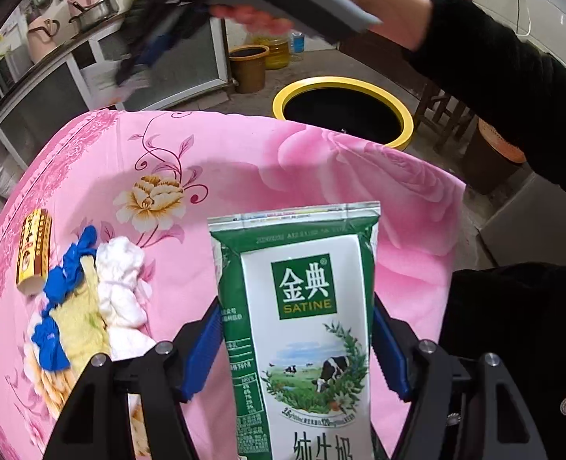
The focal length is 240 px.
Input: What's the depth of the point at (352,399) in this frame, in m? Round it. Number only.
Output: 0.08
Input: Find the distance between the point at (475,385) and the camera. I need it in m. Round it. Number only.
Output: 0.05
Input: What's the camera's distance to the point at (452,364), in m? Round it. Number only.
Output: 0.06
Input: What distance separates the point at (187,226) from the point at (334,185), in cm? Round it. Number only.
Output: 15
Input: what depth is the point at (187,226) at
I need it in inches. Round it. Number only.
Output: 9
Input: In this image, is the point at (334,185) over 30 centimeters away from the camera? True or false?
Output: False.
